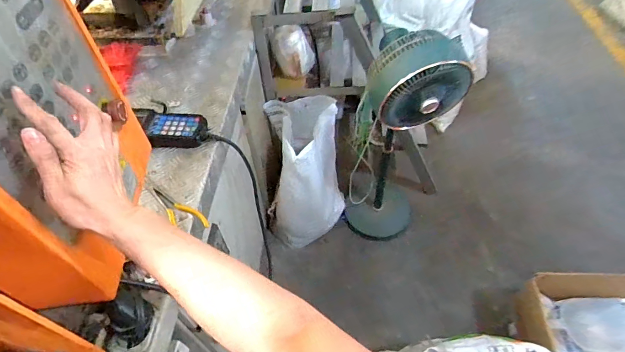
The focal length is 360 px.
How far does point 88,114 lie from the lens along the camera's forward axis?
0.363 meters

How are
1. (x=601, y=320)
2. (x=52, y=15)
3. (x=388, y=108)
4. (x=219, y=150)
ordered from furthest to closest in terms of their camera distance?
1. (x=601, y=320)
2. (x=388, y=108)
3. (x=219, y=150)
4. (x=52, y=15)

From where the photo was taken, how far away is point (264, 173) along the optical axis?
4.602ft

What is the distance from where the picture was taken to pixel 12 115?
0.347 meters

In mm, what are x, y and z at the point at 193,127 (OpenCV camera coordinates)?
(-287, -116, 863)

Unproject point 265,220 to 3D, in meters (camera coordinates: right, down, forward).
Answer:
(-0.191, 0.179, 1.462)

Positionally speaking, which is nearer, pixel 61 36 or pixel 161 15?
pixel 61 36

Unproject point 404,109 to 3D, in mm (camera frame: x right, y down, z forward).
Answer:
(255, -183, 993)

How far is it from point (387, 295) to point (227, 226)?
0.810 metres

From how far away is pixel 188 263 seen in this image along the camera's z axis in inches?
14.10

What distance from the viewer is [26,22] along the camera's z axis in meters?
0.382

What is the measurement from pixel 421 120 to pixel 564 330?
2.769ft

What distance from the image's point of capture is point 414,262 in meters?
1.445

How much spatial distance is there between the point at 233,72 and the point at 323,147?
444mm

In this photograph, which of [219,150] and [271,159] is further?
[271,159]

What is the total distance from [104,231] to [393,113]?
0.813 meters

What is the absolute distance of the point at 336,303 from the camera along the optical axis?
60.01 inches

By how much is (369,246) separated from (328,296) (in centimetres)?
27.5

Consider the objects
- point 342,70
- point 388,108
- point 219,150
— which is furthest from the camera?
point 342,70

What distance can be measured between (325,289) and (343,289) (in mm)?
74

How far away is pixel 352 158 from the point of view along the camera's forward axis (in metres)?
1.518

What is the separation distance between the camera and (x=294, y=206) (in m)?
1.389

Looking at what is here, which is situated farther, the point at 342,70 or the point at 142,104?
the point at 342,70
